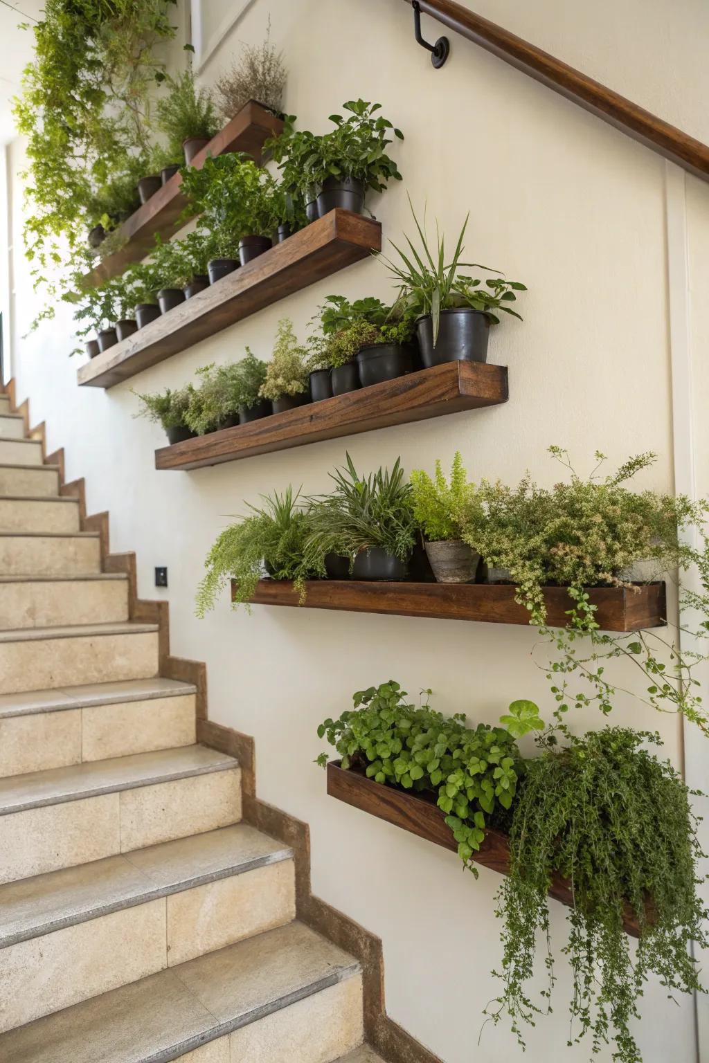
Question: please estimate depth for the wall-mounted planter box at pixel <470, 602>
A rough figure will do. Say it as you would aloud.
Answer: Six feet

Question: The black plastic plant pot at pixel <454, 337> from the wall-mounted planter box at pixel <470, 602>, distance? A rough figure will do. Say it as you would aloud.
Answer: Two feet

